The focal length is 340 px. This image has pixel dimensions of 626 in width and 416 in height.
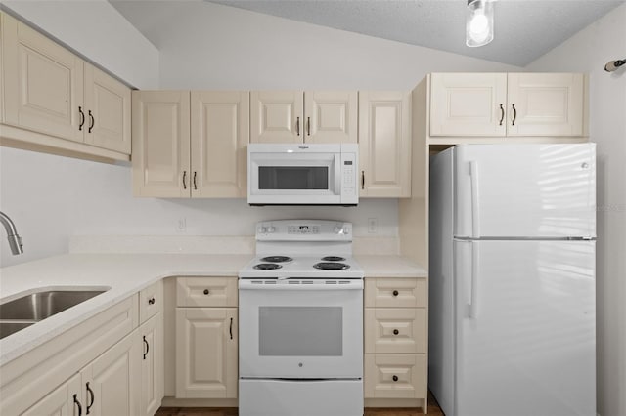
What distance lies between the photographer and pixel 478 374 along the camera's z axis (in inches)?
74.5

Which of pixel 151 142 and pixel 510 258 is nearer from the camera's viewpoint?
pixel 510 258

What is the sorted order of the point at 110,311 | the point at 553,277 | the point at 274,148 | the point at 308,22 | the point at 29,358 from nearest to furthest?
the point at 29,358 → the point at 110,311 → the point at 553,277 → the point at 274,148 → the point at 308,22

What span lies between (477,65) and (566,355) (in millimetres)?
2072

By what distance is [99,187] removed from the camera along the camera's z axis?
2.72m

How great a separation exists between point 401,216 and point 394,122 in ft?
2.37

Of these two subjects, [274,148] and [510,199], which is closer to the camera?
[510,199]

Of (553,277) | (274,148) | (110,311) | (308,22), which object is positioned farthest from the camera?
(308,22)

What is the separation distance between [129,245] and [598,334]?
3.21 meters

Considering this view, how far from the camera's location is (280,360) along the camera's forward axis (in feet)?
6.77

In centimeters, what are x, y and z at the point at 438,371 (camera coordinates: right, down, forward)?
(81, 105, 221)

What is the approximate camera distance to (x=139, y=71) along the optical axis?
2422 mm

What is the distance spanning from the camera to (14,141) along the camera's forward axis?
1.57 meters

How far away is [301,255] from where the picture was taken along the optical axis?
265 centimetres

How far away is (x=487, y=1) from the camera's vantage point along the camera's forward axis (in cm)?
157

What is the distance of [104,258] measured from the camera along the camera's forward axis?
2523 mm

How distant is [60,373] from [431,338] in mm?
2065

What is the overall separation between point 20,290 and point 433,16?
2.77m

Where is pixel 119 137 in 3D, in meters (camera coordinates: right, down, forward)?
(-1.27, -0.46, 2.25)

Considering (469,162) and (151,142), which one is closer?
(469,162)

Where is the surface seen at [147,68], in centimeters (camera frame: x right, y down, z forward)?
(-122, -102, 252)

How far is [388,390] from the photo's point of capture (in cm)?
212

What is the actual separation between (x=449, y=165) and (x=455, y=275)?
638 millimetres
